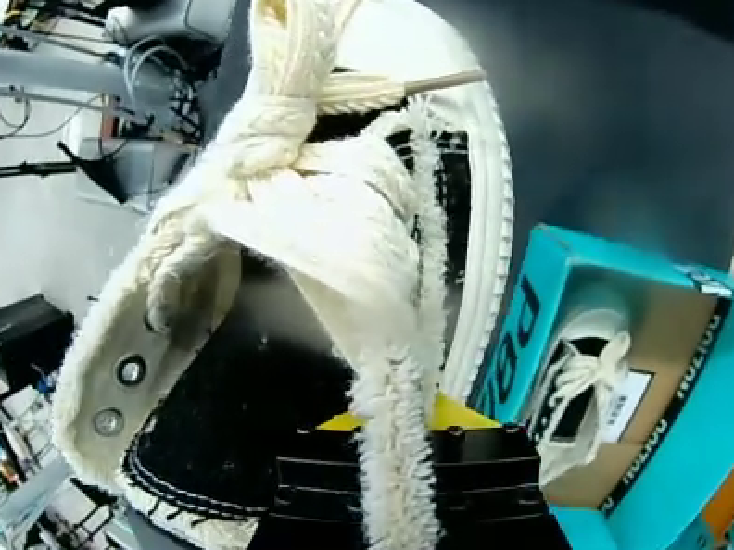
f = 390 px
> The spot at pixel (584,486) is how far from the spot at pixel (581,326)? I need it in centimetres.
About 29.5 cm.
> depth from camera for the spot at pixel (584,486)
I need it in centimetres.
About 44.2 cm.
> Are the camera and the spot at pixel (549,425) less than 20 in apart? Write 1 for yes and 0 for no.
1
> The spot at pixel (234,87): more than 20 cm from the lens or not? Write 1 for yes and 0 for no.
1
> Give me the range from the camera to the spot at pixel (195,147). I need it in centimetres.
About 112.7 cm.
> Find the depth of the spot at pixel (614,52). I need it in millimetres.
About 311 mm.
